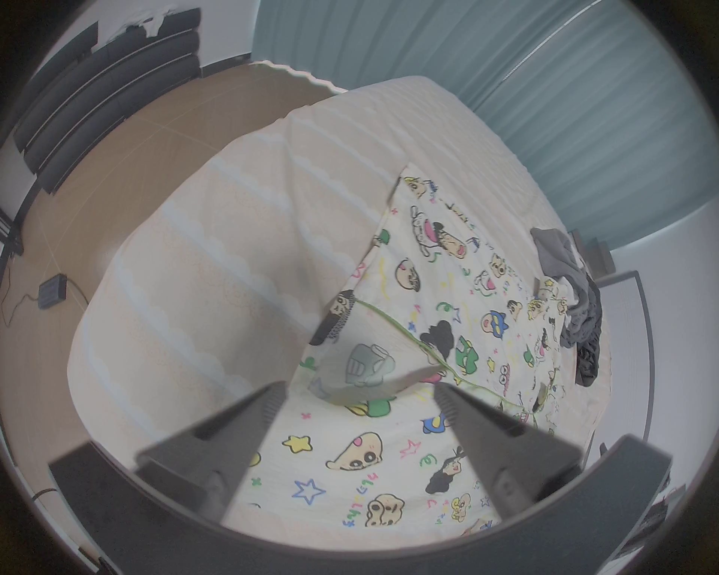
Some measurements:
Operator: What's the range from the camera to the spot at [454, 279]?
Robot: 23.8 centimetres
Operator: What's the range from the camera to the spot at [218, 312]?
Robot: 13.4 centimetres
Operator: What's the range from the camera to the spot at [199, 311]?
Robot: 12.8 centimetres
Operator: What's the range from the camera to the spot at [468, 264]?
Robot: 25.8 centimetres
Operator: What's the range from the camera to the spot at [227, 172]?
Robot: 16.9 centimetres
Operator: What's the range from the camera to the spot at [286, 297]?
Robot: 15.9 centimetres
